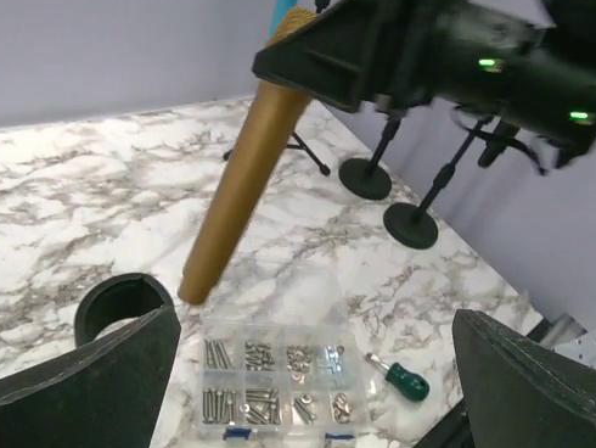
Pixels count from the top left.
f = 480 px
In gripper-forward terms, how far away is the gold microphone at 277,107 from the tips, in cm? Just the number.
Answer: 20.8
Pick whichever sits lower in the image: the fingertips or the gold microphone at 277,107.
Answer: the fingertips
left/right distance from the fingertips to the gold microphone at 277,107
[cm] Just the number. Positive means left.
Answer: 3.5
